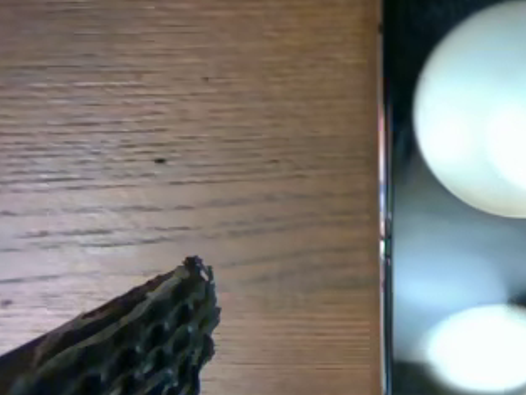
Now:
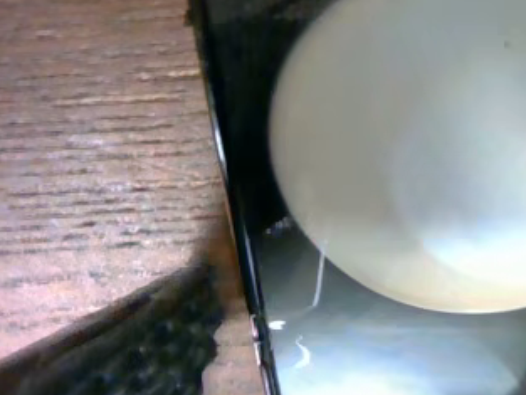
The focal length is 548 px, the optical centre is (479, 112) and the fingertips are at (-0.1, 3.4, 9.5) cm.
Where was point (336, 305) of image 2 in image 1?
[440, 213]
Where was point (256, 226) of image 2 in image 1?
[401, 160]
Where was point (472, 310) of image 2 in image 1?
[524, 215]
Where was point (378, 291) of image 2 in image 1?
[468, 203]
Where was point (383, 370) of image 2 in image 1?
[465, 257]
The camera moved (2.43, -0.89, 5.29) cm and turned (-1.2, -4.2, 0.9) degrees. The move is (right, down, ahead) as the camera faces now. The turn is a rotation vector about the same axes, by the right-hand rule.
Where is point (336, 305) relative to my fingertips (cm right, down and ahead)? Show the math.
Match in image 1: (440, 213)
Lens distortion: small
With the camera's turn undone = (440, 213) rotated by (1.2, 4.2, -0.9) degrees = (482, 201)
Disparity in x = 482 - 336 = 146 px
Pixels from centre = 482 - 479 = 3 px
Depth = (focal length * move right - pixels from centre * move ahead) / disparity = (548 * 2.43 - 3 * 5.29) / 146 = (1331.64 - 15.87) / 146 = 1315.77 / 146 = 9.0 cm
Right of the camera = (x - centre x) * depth / focal length = (336 - 479) * 9.0 / 548 = -2.3 cm
Down from the camera = (y - centre y) * depth / focal length = (305 - 112) * 9.0 / 548 = 3.2 cm
Offset = (right, down, depth) - fingertips = (-2.3, 3.2, 9.0) - (-0.1, 3.4, 9.5) = (-2.2, -0.2, -0.5) cm
If I closed now, would that point be between the fingertips? maybe
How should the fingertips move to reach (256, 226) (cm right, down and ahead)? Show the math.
Match in image 1: (401, 160)
Lens distortion: small
With the camera's turn undone = (401, 160) rotated by (1.2, 4.2, -0.9) degrees = (442, 149)
Disparity in x = 442 - 256 = 186 px
Pixels from centre = 442 - 479 = -37 px
Depth = (focal length * move right - pixels from centre * move ahead) / disparity = (548 * 2.43 - (-37) * 5.29) / 186 = (1331.64 - (-195.73)) / 186 = 1527.37 / 186 = 8.2 cm
Right of the camera = (x - centre x) * depth / focal length = (256 - 479) * 8.2 / 548 = -3.3 cm
Down from the camera = (y - centre y) * depth / focal length = (226 - 112) * 8.2 / 548 = 1.7 cm
Offset = (right, down, depth) - fingertips = (-3.3, 1.7, 8.2) - (-0.1, 3.4, 9.5) = (-3.2, -1.7, -1.3) cm
If I closed now, would that point be between the fingertips? no
